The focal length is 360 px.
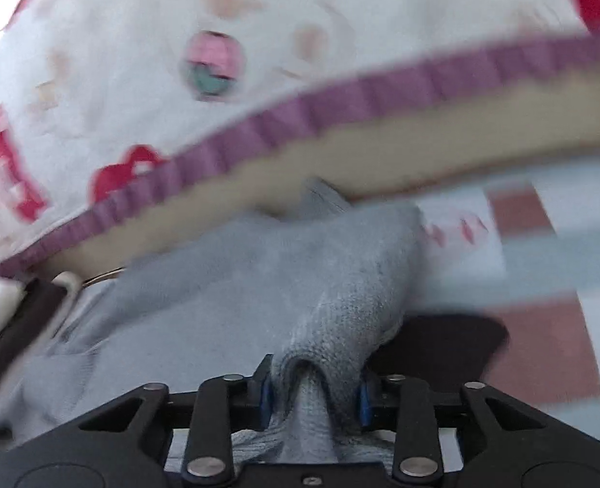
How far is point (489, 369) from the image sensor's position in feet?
0.575

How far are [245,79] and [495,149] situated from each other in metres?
0.250

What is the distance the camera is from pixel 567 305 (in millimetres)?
179

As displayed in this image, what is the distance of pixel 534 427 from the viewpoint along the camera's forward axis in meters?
0.059

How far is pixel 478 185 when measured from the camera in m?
0.318

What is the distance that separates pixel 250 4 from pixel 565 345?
14.25 inches

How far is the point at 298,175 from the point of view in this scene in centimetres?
38.5

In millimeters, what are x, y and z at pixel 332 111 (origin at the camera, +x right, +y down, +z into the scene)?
(30, -126, 326)

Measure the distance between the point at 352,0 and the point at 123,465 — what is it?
0.329 meters

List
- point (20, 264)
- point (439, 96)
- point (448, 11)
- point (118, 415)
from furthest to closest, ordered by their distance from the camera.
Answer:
point (20, 264) → point (439, 96) → point (448, 11) → point (118, 415)

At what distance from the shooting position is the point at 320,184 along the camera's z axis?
1.228 feet

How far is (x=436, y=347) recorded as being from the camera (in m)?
0.203

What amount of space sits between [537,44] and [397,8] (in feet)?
0.408

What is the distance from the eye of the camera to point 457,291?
23.6cm

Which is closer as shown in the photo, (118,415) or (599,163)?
(118,415)

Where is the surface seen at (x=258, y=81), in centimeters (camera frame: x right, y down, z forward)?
(-4.2, -16.0, 32.7)

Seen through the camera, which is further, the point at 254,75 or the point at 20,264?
the point at 20,264

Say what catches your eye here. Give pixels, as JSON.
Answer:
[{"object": "grey garment", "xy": [317, 275]}]
